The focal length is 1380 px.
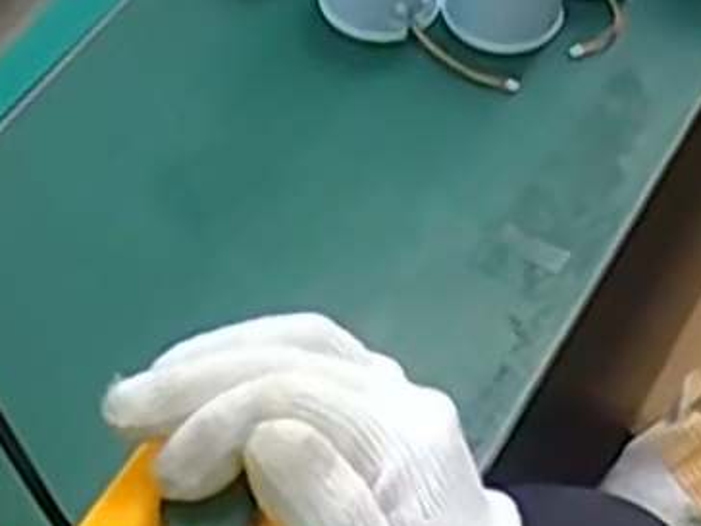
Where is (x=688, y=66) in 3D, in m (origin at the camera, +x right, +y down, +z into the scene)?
(0.154, -0.089, 0.638)

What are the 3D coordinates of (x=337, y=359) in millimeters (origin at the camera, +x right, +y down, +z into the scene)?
(-4, 29, 422)

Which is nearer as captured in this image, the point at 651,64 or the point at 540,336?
the point at 540,336

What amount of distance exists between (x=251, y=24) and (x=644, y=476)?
386 millimetres

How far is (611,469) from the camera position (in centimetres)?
86.4

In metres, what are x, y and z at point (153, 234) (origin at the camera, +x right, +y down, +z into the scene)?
(-0.081, -0.012, 0.567)

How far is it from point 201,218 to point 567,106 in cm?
16.6

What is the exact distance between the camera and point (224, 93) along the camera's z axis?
609mm

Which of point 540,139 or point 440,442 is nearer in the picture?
point 440,442

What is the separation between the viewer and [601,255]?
0.56 metres

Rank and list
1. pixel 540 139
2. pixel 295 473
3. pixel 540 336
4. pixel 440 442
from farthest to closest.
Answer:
pixel 540 139, pixel 540 336, pixel 440 442, pixel 295 473

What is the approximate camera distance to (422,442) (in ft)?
1.30

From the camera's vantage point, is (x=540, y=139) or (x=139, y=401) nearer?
(x=139, y=401)

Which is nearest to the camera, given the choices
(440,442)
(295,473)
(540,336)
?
(295,473)

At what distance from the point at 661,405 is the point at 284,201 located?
0.39 m

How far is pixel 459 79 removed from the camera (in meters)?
0.62

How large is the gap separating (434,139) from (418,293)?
8.2cm

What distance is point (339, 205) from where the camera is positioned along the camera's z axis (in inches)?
22.40

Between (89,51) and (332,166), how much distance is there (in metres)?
0.12

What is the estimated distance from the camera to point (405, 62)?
0.62 meters

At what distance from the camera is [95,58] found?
61.3 centimetres

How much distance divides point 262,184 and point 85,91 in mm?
92

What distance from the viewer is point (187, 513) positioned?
1.335 feet
